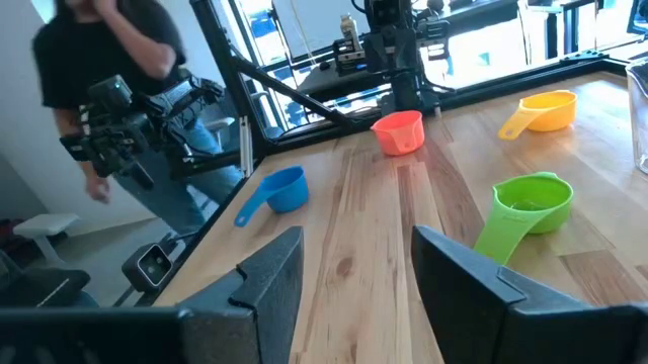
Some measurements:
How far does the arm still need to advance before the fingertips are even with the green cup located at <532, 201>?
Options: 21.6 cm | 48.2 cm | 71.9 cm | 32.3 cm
21.6 cm

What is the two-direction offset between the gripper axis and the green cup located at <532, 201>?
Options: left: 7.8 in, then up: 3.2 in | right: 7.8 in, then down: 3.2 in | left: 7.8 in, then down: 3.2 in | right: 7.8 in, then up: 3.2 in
right: 7.8 in, then down: 3.2 in

